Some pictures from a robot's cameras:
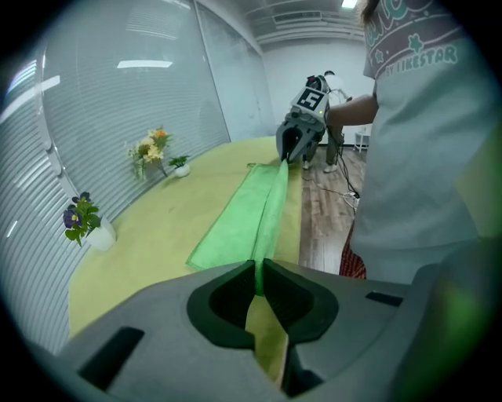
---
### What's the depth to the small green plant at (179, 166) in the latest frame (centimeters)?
39.6

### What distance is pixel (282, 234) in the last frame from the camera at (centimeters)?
14.4

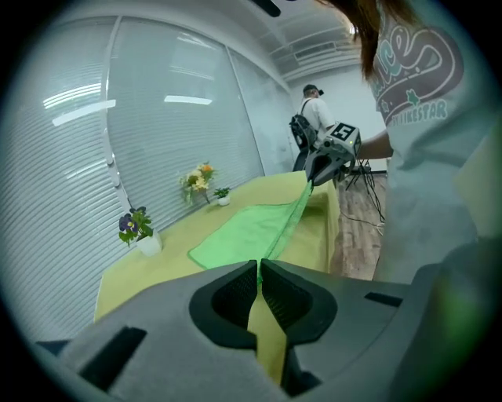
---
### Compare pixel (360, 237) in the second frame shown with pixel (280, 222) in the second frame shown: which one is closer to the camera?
pixel (280, 222) in the second frame shown

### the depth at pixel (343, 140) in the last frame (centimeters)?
23.4

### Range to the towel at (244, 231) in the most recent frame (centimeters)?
30.2

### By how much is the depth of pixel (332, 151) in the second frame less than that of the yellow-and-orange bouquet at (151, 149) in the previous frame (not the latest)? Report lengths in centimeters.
10.3

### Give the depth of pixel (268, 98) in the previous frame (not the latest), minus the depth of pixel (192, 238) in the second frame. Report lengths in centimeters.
166.4

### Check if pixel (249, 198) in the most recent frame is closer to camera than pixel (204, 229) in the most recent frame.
No.

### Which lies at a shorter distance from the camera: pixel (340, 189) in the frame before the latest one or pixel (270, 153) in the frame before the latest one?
pixel (270, 153) in the frame before the latest one

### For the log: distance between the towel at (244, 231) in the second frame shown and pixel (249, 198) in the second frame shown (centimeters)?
27.1

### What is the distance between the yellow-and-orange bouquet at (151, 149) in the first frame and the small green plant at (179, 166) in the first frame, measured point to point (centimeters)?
15.6

